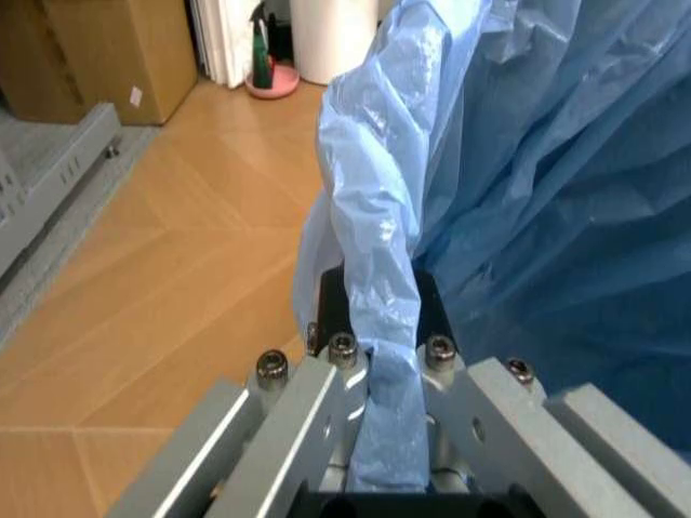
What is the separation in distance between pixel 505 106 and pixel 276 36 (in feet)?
5.55

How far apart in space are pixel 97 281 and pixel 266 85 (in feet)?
2.65

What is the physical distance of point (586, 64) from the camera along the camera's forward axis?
132 mm

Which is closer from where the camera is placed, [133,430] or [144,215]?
[133,430]

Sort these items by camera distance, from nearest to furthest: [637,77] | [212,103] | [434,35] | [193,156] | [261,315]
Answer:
[434,35]
[637,77]
[261,315]
[193,156]
[212,103]

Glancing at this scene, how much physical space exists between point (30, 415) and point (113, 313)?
175 mm

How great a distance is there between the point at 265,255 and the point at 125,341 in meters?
0.30

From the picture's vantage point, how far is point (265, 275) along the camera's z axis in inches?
29.66

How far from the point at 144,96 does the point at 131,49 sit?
110mm

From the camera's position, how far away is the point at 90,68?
42.73 inches

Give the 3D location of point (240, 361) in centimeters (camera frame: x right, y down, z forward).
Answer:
(-18.6, 13.7, 62.2)

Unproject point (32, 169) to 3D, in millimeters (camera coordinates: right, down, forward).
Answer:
(-908, -195, 1009)

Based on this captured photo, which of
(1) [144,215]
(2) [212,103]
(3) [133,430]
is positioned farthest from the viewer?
(2) [212,103]

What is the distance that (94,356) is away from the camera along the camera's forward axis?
0.63m

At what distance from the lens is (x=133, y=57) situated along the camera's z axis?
106.7cm

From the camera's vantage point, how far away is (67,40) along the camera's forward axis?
1045mm

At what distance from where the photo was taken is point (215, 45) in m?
1.32

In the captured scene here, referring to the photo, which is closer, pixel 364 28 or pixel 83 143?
pixel 83 143

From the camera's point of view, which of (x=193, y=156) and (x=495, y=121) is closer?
(x=495, y=121)

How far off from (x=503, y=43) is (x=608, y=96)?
4.4cm

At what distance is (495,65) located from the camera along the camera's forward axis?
135mm

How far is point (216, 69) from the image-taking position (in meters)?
1.36

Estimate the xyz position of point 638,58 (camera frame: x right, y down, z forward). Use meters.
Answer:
(0.111, -0.057, 0.133)
